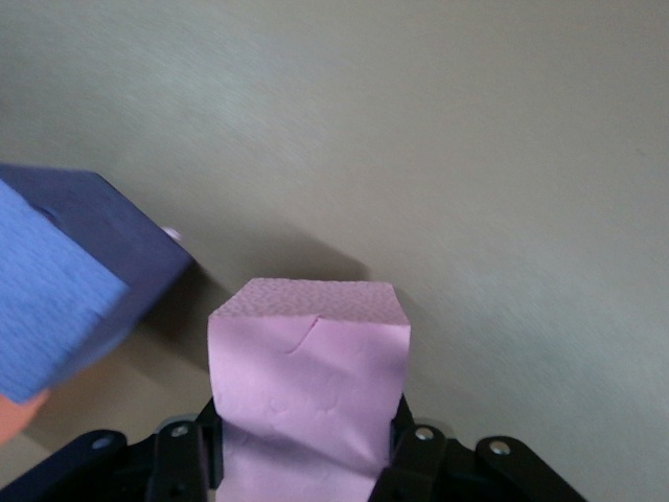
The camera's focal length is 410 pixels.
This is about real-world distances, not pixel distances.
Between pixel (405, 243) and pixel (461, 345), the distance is six centimetres.
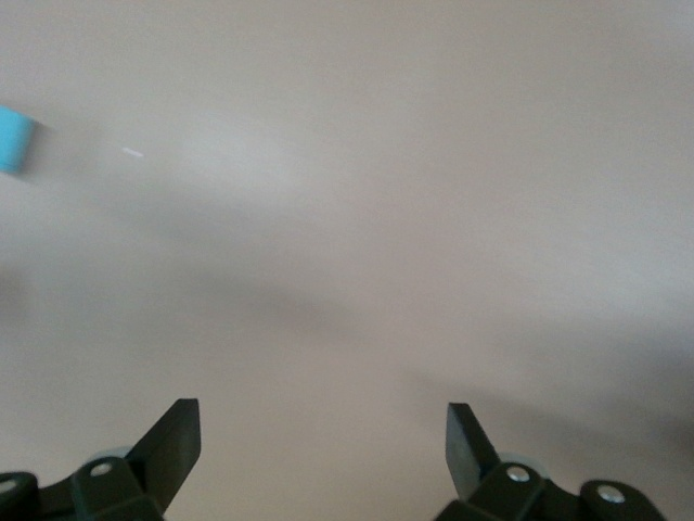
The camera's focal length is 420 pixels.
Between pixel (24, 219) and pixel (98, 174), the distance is ten centimetres.
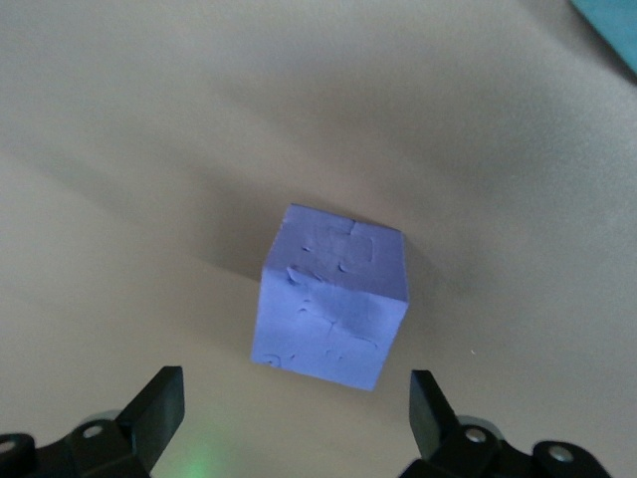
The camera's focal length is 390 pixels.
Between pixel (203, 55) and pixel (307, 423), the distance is twenty-seven centimetres.
